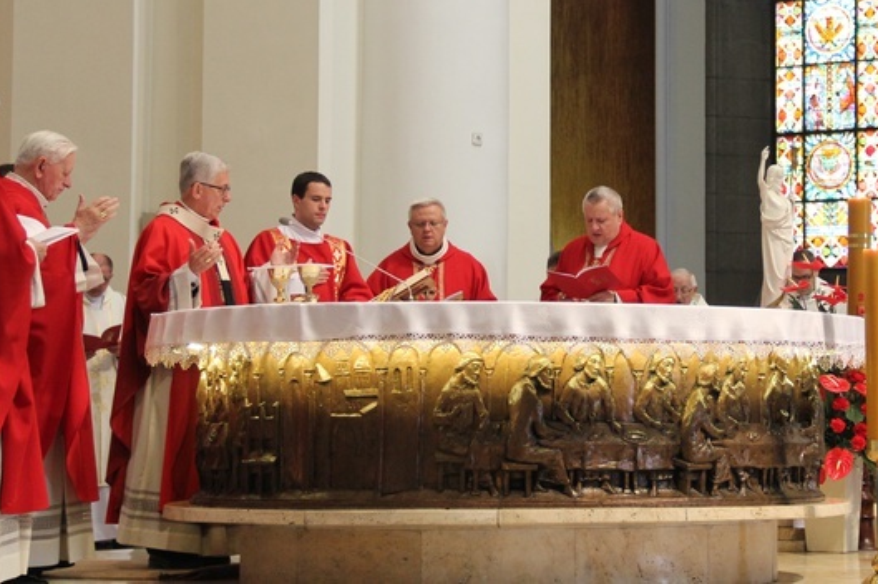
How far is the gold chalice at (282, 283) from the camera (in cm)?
666.4
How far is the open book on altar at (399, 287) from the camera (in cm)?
672.7
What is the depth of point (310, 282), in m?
6.391
